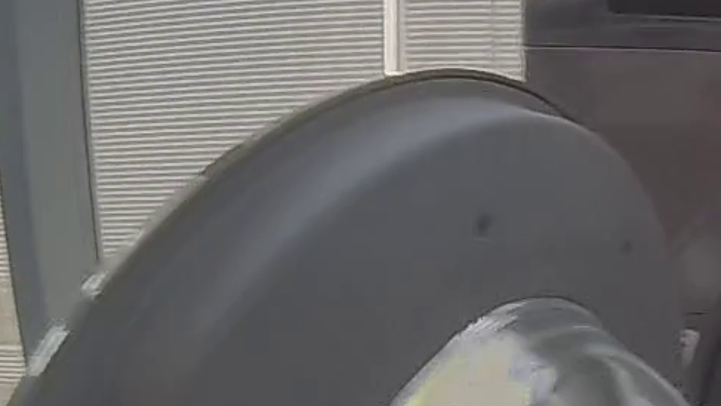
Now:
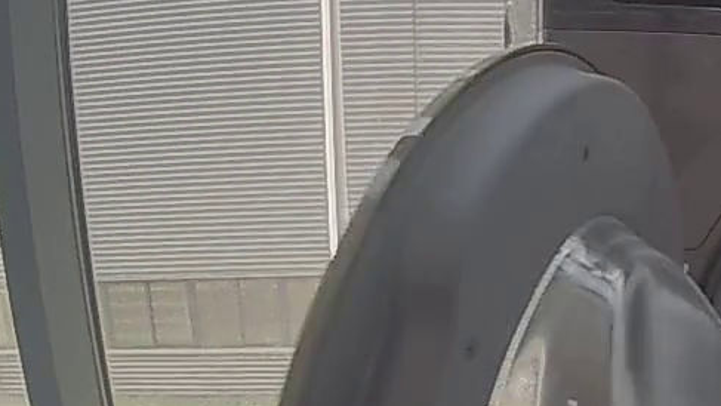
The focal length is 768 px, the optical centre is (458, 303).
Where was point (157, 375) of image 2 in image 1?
hidden
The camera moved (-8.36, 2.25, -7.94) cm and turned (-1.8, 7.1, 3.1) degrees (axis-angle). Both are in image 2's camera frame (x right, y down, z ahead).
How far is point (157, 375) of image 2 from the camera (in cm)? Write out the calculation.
In image 1: hidden, so can't triangulate
Depth by eye ≈ 133.8 cm
